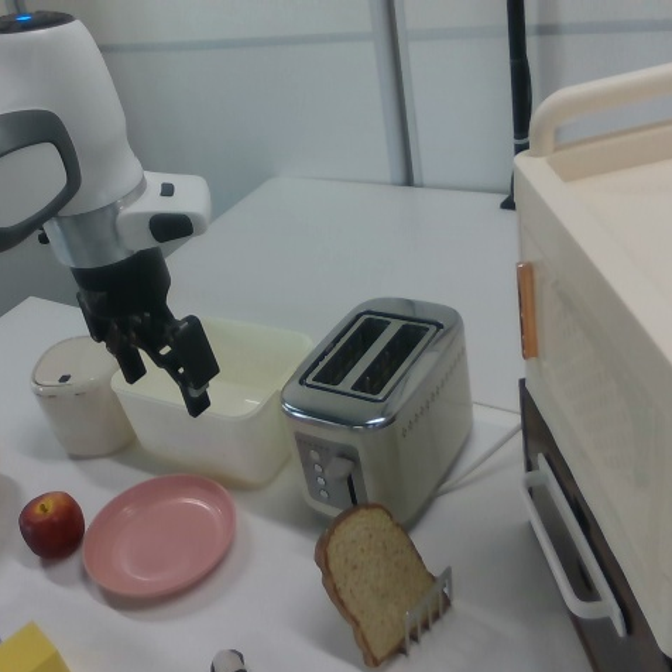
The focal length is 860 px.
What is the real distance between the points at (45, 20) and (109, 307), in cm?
22.0
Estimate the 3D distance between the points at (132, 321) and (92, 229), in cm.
11.2
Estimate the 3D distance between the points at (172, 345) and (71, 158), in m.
0.177
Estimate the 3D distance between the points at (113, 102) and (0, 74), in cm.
8.5
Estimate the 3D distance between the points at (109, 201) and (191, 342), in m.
0.133
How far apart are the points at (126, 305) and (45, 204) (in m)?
0.133
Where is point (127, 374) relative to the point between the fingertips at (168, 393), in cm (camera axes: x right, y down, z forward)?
-4.0, -1.6, 1.7
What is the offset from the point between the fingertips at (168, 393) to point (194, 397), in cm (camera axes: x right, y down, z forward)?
2.7, 0.0, -5.2
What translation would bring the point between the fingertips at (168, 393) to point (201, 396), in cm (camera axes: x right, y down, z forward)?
3.3, -0.1, -5.1
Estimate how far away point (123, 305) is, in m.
0.684
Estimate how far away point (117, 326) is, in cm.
73.3
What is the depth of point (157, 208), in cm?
63.9
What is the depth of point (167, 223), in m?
0.646
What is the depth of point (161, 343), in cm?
71.9
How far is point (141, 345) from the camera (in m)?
0.720
